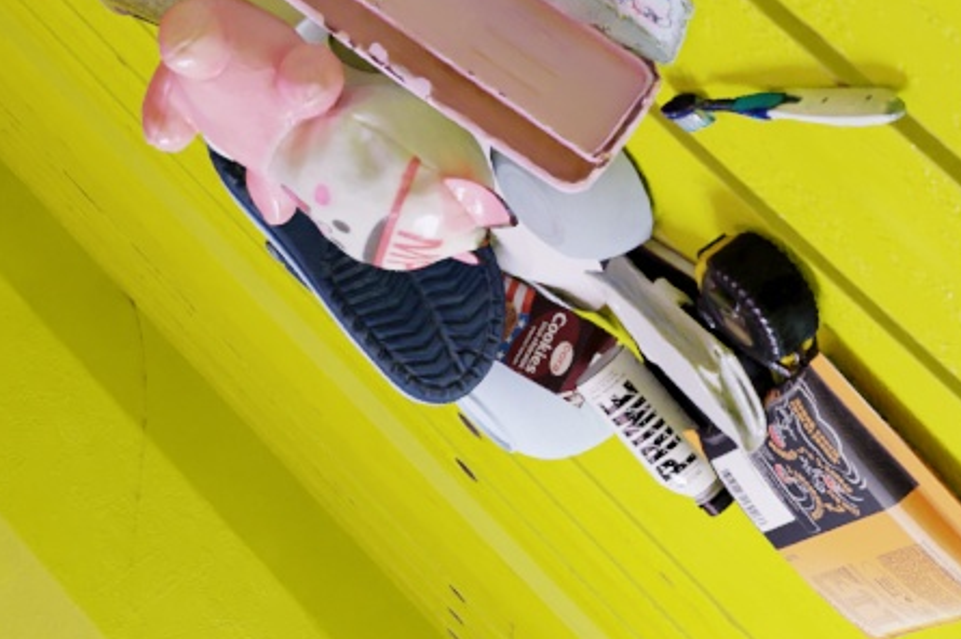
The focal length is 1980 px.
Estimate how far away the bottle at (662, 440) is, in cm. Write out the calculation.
Endpoints: (592, 363), (727, 504)
True size: about 11.8 cm
Apparent size = sqrt((727 - 592)^2 + (504 - 363)^2) = 195 px
Depth = focal length * true size / apparent size = 1980 * 11.8 / 195 = 119.8 cm
